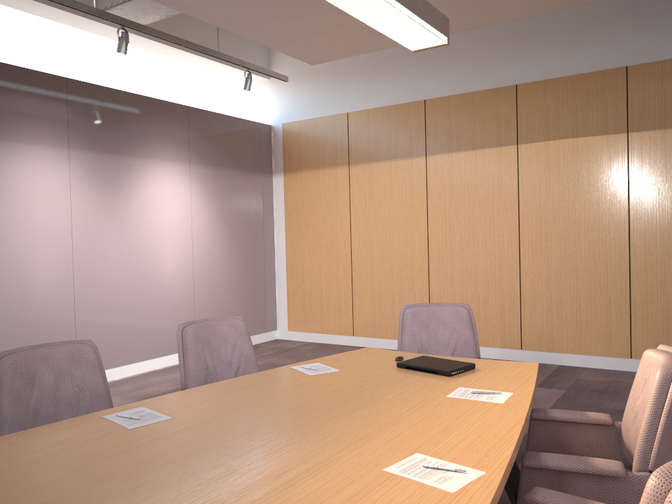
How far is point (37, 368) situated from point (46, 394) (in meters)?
0.13

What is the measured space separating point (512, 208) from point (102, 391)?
16.1ft

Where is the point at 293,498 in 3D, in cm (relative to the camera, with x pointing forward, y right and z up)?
(148, -11, -63)

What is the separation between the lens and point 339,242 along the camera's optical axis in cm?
767

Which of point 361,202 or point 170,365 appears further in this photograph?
point 361,202

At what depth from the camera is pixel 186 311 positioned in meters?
6.89

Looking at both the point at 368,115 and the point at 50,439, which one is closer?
the point at 50,439

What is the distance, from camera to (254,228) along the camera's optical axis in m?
7.93

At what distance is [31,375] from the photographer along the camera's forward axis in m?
2.57

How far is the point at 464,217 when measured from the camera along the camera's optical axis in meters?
6.73

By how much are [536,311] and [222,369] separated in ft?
13.4

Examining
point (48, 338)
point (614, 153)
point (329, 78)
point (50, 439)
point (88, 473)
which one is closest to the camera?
point (88, 473)

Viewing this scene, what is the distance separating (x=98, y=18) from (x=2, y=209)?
7.30 feet

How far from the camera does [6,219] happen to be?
203 inches

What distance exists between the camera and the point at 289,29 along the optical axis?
15.3ft

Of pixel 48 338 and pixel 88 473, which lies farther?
pixel 48 338

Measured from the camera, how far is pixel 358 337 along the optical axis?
757 centimetres

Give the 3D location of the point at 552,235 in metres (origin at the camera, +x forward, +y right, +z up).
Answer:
(6.20, 2.31, 0.17)

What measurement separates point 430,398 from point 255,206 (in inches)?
233

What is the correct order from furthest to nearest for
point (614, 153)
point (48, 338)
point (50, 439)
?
point (614, 153) → point (48, 338) → point (50, 439)

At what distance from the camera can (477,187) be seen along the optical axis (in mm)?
6630

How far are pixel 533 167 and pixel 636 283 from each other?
1.59 metres

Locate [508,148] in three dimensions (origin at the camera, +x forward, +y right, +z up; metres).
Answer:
(6.42, 1.91, 1.14)
